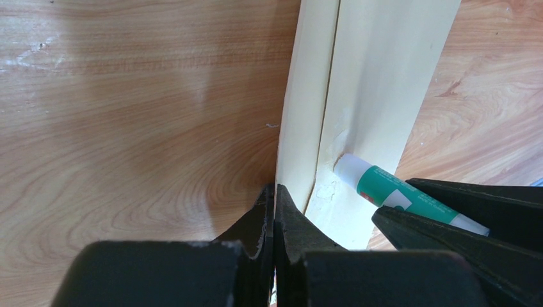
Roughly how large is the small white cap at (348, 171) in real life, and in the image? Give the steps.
Actual size ≈ 1.6 cm
Edges: (343, 180), (358, 157)
Size in pixels = √((358 − 343)² + (180 − 157)²) = 27 px
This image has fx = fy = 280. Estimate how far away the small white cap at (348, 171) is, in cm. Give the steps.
Depth = focal length × actual size ÷ size in pixels = 280 × 1.6 ÷ 27 = 16.6 cm
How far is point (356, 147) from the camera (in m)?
0.171
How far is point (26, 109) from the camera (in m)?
0.083
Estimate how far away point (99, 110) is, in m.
0.094
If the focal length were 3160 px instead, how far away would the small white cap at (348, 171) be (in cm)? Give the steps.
Depth = focal length × actual size ÷ size in pixels = 3160 × 1.6 ÷ 27 = 187.3 cm
